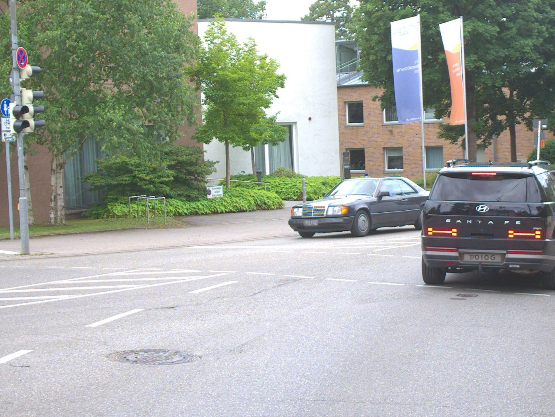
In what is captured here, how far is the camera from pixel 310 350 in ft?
35.5

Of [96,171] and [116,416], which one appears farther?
[96,171]

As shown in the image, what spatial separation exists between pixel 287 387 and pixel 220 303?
18.1 feet

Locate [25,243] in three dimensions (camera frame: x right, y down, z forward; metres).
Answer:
(-5.57, 0.77, 26.27)

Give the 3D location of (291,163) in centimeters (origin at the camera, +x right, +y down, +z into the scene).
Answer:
(58, -191, 5072)

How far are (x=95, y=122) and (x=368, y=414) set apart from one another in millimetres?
22459

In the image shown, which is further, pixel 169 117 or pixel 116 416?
pixel 169 117

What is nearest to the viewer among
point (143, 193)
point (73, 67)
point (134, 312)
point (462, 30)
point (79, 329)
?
point (79, 329)

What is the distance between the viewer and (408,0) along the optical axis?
47877mm

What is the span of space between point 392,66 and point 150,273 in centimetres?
3307

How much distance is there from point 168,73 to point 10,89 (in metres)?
3.88

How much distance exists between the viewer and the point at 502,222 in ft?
49.1

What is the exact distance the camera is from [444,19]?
47797 millimetres

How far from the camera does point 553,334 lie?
475 inches

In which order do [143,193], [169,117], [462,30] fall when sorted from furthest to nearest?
1. [462,30]
2. [143,193]
3. [169,117]

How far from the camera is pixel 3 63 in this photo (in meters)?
30.8

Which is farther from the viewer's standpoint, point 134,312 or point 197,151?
point 197,151

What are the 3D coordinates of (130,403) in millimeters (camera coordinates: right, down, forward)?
(-1027, 1346, 8302)

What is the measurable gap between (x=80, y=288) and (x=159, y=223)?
52.5 feet

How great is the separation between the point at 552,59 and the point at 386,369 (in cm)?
4273

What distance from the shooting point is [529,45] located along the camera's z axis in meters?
49.4

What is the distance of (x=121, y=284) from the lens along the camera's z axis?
16676mm

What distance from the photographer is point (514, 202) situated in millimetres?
15106
